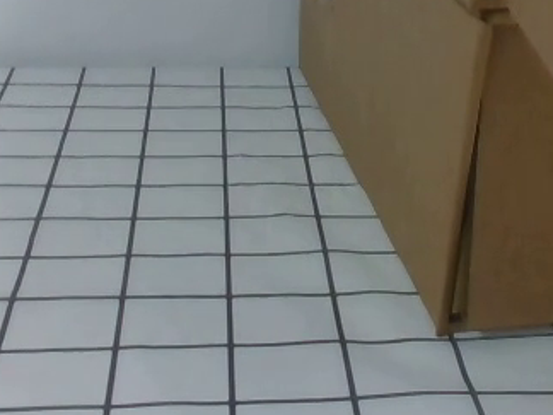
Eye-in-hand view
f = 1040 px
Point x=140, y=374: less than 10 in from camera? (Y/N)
N
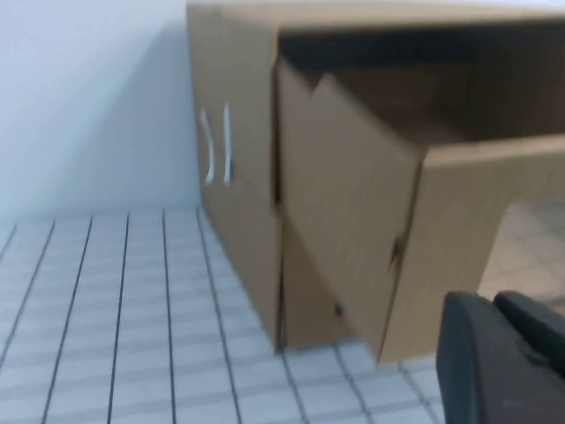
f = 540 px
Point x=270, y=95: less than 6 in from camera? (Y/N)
N
